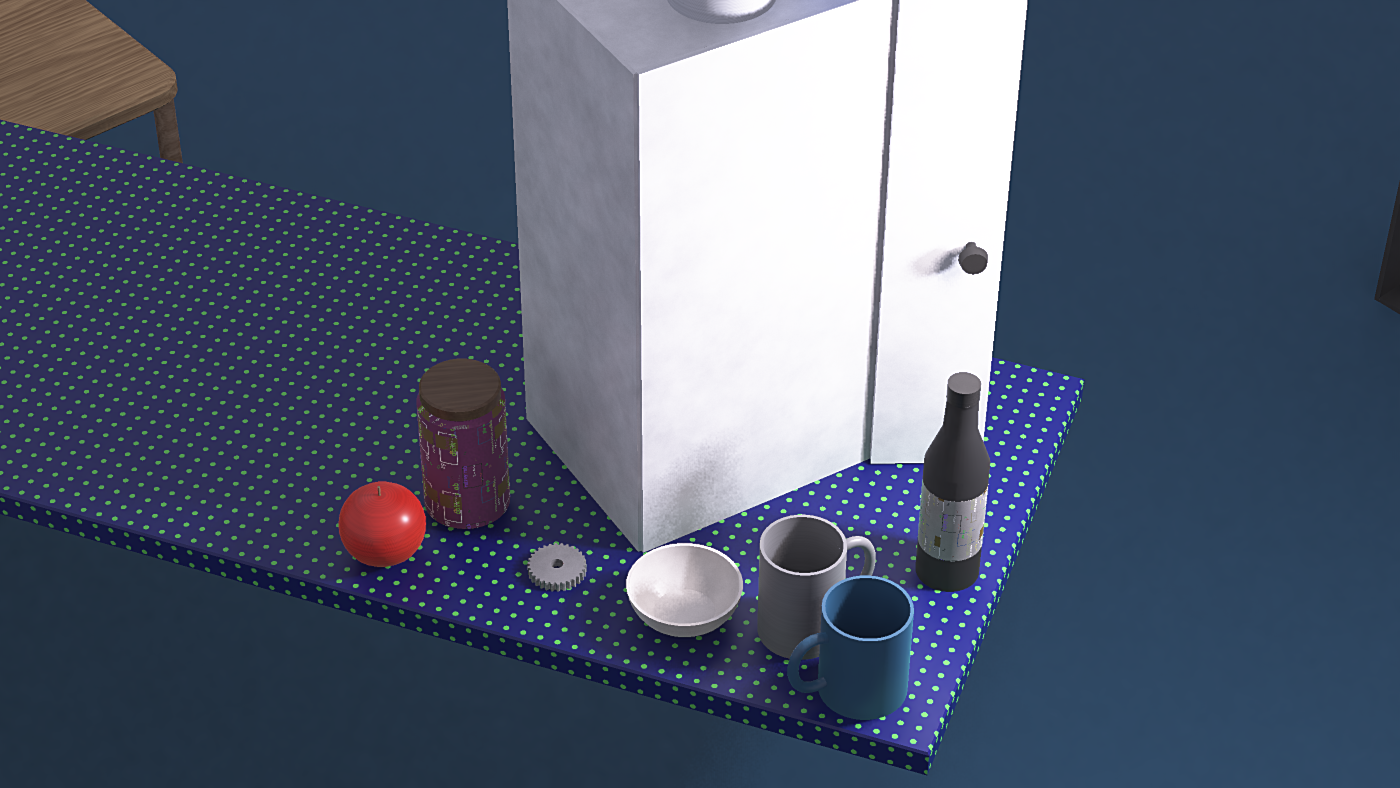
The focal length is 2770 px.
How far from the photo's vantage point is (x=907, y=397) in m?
2.648

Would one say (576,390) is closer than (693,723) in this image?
Yes

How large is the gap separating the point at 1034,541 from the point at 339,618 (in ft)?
2.950

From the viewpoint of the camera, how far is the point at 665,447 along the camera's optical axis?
8.336 ft

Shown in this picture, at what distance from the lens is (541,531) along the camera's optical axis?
2632mm

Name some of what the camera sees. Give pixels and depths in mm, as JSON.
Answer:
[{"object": "bottle", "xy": [954, 493], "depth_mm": 2493}, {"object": "jar", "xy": [463, 443], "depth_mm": 2554}]

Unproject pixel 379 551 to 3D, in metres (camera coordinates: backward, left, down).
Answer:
(-2.552, 0.296, 0.145)

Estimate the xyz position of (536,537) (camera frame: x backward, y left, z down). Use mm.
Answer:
(-2626, 155, 136)

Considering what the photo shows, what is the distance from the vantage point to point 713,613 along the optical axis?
2.546 m

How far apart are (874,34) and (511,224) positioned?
1.772m

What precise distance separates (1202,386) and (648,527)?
1.445 metres

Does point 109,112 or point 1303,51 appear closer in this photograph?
point 109,112

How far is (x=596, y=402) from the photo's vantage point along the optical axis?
257.5 centimetres

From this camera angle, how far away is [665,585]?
101.04 inches

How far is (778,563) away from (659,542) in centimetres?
14.4

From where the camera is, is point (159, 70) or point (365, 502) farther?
point (159, 70)

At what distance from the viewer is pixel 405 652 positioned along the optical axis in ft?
11.268

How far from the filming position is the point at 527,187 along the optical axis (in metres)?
2.541
